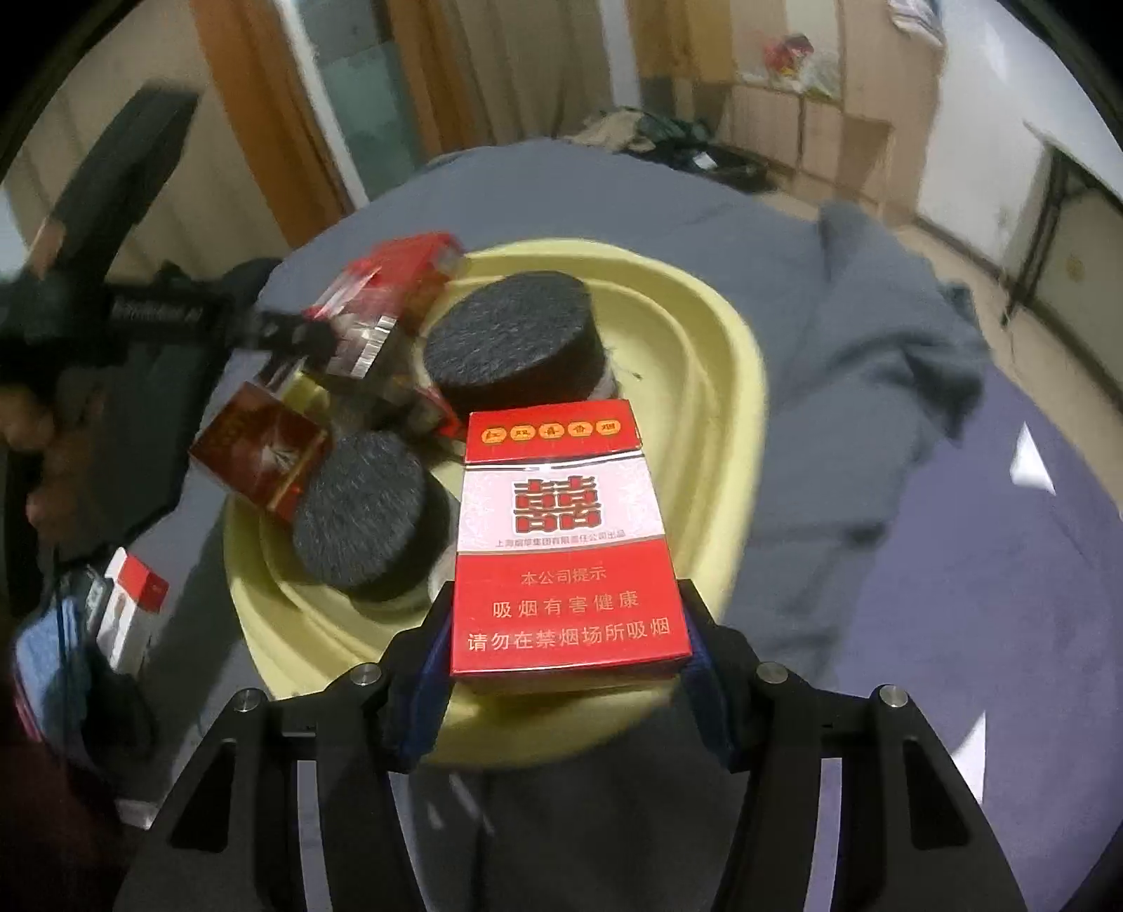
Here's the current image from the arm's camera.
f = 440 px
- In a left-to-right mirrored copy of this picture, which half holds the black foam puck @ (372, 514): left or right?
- right
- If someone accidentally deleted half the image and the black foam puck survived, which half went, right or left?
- right
